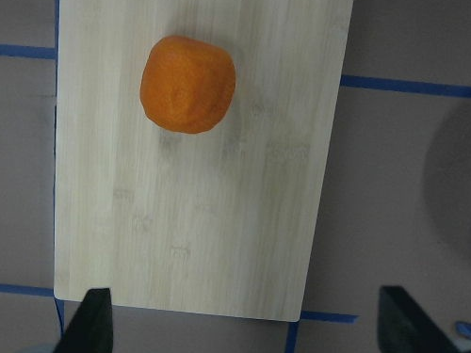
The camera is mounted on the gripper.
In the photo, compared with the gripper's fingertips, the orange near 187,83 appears higher.
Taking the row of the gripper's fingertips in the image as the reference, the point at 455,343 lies below it.
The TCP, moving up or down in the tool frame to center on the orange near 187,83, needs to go 0.084 m up.
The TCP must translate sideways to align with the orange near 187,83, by 0.026 m to the left.
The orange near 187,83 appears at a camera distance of 0.311 m.
